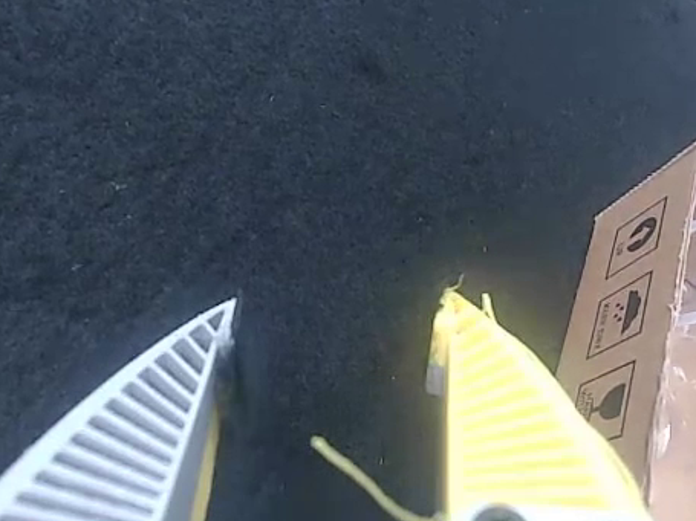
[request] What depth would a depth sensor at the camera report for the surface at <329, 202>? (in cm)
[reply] 21.0 centimetres.
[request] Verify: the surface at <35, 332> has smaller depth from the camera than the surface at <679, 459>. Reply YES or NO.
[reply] YES.
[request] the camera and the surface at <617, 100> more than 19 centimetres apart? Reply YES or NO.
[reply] YES.
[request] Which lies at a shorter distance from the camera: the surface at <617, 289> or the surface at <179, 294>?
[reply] The surface at <179, 294>.
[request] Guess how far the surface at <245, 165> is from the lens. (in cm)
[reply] 20.4 centimetres.
